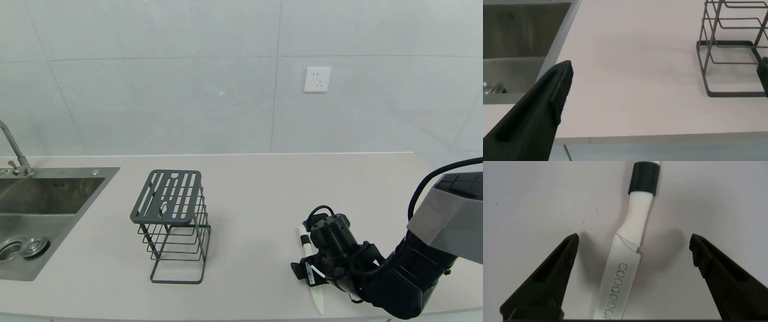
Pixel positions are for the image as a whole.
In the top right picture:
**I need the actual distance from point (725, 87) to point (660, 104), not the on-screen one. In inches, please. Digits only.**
4.6

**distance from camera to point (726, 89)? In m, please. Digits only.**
0.395

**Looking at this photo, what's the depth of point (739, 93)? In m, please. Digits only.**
0.382

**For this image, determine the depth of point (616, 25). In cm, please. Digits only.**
56.7

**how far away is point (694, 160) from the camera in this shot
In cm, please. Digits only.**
40.6

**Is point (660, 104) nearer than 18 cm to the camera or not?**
No.

